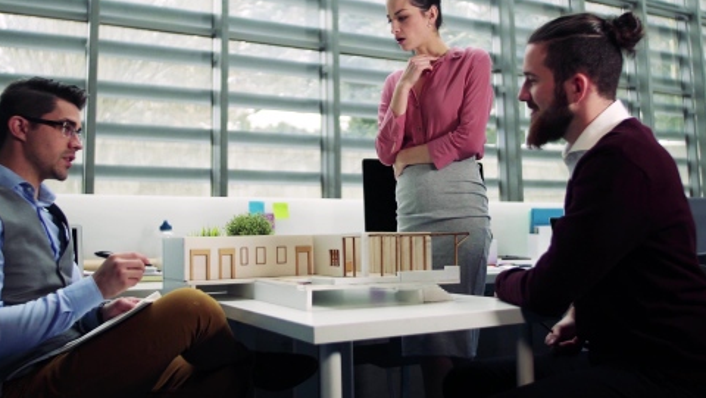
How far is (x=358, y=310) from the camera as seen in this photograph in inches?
54.9

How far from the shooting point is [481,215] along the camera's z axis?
1.96 metres

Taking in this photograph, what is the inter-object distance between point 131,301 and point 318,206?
6.75 feet

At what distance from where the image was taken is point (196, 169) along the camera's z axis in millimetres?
4024

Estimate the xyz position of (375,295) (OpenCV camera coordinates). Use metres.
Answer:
(0.05, 0.21, 1.50)

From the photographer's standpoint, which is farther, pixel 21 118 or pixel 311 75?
pixel 311 75

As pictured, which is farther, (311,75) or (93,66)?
(311,75)

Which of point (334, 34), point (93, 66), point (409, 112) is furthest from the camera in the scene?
point (334, 34)

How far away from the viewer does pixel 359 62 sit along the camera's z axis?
4613 mm

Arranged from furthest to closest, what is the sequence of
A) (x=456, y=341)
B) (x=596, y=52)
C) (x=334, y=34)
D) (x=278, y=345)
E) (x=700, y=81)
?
1. (x=700, y=81)
2. (x=334, y=34)
3. (x=278, y=345)
4. (x=456, y=341)
5. (x=596, y=52)

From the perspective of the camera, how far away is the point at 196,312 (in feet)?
4.14

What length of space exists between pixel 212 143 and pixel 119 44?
76 centimetres

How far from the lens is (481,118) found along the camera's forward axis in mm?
2049

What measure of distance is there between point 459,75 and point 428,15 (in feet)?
0.76

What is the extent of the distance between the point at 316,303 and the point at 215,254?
264mm

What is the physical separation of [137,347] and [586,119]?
39.3 inches

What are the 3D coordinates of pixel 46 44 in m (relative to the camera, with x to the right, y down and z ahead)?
(-1.65, -0.83, 3.65)

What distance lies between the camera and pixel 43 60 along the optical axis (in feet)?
12.0

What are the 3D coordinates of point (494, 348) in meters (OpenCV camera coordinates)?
(0.80, 0.84, 3.94)

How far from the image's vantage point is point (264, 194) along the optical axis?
4202 mm

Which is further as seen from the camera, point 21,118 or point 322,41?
point 322,41

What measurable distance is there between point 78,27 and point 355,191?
76.1 inches

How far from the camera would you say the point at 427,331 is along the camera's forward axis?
1.25 metres
